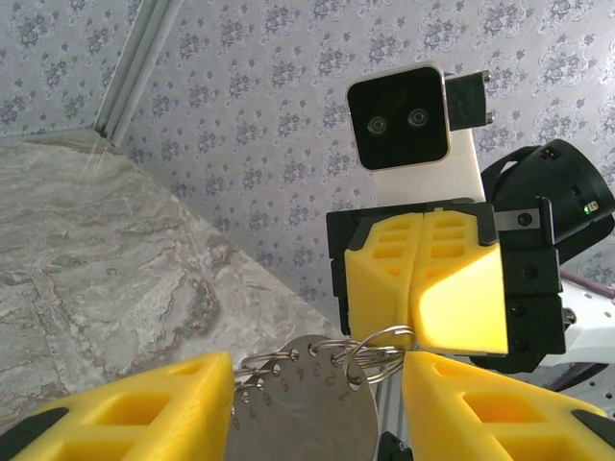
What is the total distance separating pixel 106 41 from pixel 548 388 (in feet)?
3.313

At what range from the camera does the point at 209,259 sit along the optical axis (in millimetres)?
640

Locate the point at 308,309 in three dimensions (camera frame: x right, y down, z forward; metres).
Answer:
(-0.006, 0.147, 0.705)

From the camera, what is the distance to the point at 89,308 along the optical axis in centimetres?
44.7

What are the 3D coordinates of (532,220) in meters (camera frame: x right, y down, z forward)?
(0.099, -0.005, 0.168)

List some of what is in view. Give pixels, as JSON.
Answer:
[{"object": "keyring", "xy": [377, 342]}, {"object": "bead chain", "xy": [245, 385]}, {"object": "round stamped steel tag", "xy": [306, 408]}]

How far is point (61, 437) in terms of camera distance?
0.057m

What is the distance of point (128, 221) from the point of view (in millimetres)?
592

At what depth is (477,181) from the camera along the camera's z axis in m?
0.179

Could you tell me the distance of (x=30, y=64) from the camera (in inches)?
21.56

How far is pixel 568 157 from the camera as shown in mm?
217

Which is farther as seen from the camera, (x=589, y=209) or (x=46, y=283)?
(x=46, y=283)

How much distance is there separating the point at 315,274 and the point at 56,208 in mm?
461

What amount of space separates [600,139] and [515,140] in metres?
0.117

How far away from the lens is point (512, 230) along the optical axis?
171mm

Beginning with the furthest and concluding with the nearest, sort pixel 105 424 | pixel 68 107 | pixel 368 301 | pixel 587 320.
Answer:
pixel 68 107, pixel 587 320, pixel 368 301, pixel 105 424

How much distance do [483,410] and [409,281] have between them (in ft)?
0.135

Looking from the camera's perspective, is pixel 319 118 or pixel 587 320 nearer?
pixel 587 320
